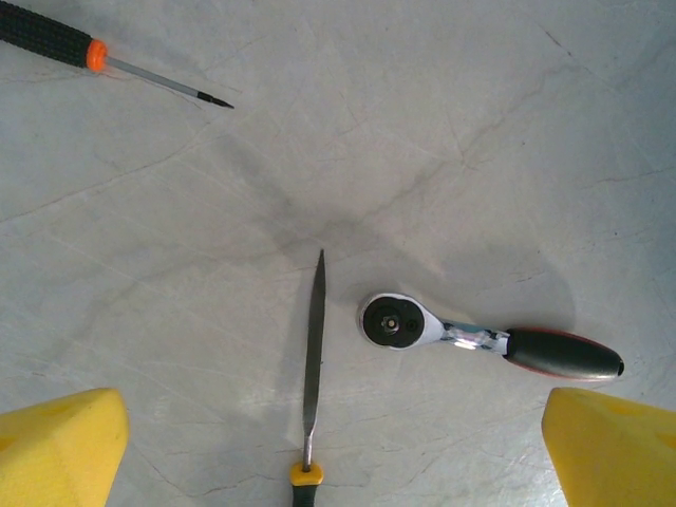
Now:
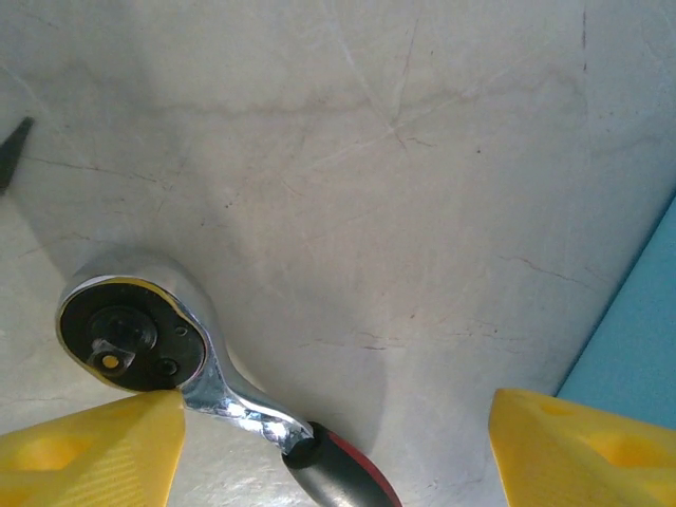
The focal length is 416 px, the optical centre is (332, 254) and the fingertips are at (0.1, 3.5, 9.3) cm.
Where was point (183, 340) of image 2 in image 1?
[410, 310]
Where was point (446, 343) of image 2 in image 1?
[577, 258]
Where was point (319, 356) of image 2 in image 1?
[491, 296]
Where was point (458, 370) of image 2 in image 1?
[601, 271]
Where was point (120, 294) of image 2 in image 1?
[379, 304]
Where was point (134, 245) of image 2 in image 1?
[374, 279]
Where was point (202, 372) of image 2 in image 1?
[427, 321]
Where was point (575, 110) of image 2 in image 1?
[579, 77]
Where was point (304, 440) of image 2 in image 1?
[508, 340]
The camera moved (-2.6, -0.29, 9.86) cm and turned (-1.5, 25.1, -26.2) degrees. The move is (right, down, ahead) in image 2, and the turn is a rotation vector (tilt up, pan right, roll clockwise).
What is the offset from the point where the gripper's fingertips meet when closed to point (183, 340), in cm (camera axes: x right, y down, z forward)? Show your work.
Match in image 1: (410, 310)
Lens distortion: small
With the camera's turn undone = (410, 310) rotated by (1.5, -25.1, 26.2) degrees = (199, 288)
Disparity in y = 288 - 340 = -52 px
Pixels from centre = 288 - 254 = 34 px
Depth = (focal length * move down - pixels from centre * move ahead) / disparity = (416 * (-0.29) - 34 * 9.86) / (-52) = (-120.64 - 335.24) / (-52) = -455.88 / (-52) = 8.8 cm
Right of the camera = (x - centre x) * depth / focal length = (183 - 332) * 8.8 / 416 = -3.2 cm
Down from the camera = (y - centre y) * depth / focal length = (340 - 254) * 8.8 / 416 = 1.8 cm
Offset = (right, down, depth) - fingertips = (-3.2, 1.8, 8.8) - (0.1, 3.5, 9.3) = (-3.3, -1.7, -0.5) cm
Is that point where the fingertips would close? maybe
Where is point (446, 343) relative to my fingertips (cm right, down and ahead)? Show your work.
Match in image 1: (577, 258)
Lens distortion: small
With the camera's turn undone = (577, 258) rotated by (1.5, -25.1, 26.2) degrees = (356, 303)
Disparity in x = 356 - 446 = -90 px
Pixels from centre = 356 - 332 = 24 px
Depth = (focal length * move right - pixels from centre * move ahead) / disparity = (416 * (-2.6) - 24 * 9.86) / (-90) = (-1081.6 - 236.64) / (-90) = -1318.24 / (-90) = 14.6 cm
Right of the camera = (x - centre x) * depth / focal length = (446 - 332) * 14.6 / 416 = 4.0 cm
Down from the camera = (y - centre y) * depth / focal length = (343 - 254) * 14.6 / 416 = 3.1 cm
Offset = (right, down, depth) - fingertips = (4.0, 3.1, 14.6) - (0.1, 3.5, 9.3) = (3.9, -0.4, 5.3) cm
Is that point where the fingertips would close? no
